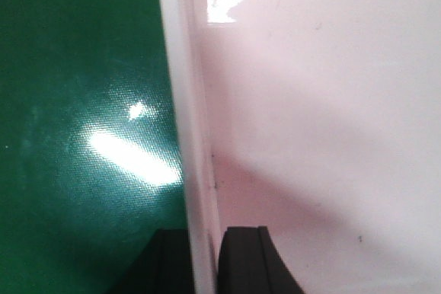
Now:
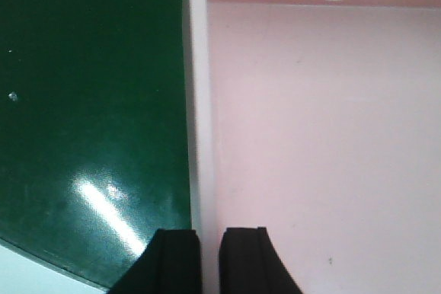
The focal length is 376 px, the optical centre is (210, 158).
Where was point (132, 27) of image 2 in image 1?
[26, 187]
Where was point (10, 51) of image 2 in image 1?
out of view
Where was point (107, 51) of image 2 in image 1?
out of view
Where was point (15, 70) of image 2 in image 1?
out of view
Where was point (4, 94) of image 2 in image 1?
out of view
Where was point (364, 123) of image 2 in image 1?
out of view
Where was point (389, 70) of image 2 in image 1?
out of view
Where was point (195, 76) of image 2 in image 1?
moved
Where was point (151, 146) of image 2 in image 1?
out of view
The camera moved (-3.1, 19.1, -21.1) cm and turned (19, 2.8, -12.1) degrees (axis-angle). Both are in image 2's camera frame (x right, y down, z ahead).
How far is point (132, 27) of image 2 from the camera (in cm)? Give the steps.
Match in image 1: (26, 187)
Lens distortion: small
With the camera's turn undone = (26, 187) rotated by (-19, -2.8, 12.1) degrees = (-27, 275)
Parallax in y = 275 − 27 = 248 px
Pixels from centre = 275 − 158 = 117 px
Depth = (focal length × move down − pixels from centre × move ahead) ÷ parallax = (376 × 19.1 − 117 × (-21.1)) ÷ 248 = (7181.6 − (-2468.7)) ÷ 248 = 9650.3 ÷ 248 = 38.9 cm
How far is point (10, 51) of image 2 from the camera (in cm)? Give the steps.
Match in image 1: out of view, so can't triangulate
Depth ≈ 36.4 cm
